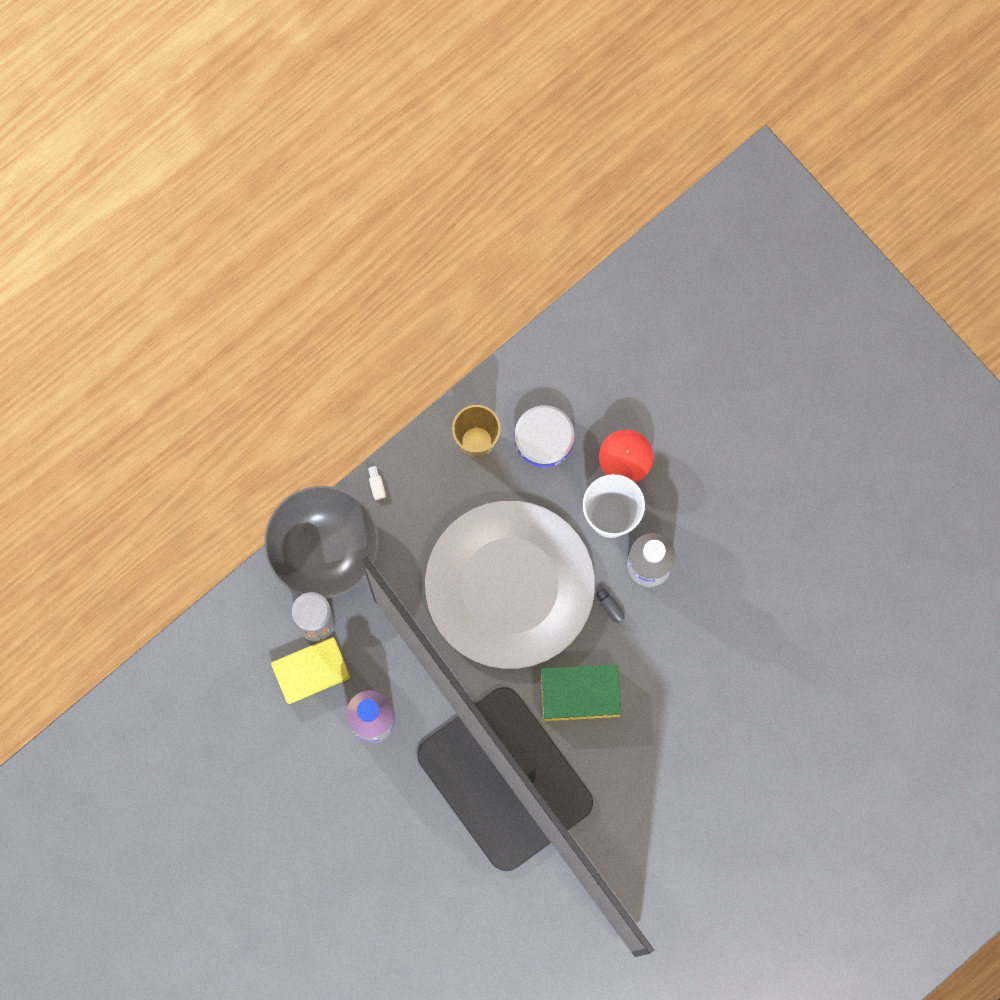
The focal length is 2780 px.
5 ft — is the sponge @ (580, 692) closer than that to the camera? no
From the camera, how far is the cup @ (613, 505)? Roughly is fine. That's 13 ft.
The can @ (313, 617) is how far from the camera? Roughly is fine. Approximately 12 ft.
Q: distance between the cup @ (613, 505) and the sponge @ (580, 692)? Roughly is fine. Best guess: 1 ft.
